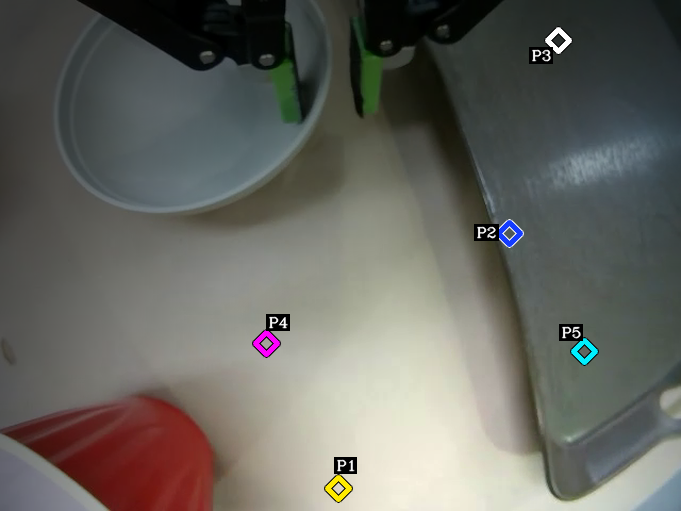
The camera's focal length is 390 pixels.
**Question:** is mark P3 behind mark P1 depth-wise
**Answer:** Yes

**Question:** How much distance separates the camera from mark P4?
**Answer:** 160 mm

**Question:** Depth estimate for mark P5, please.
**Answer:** 155 mm

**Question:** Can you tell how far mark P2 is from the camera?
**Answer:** 166 mm

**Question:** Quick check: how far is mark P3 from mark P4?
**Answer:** 231 mm

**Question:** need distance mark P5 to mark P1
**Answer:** 130 mm

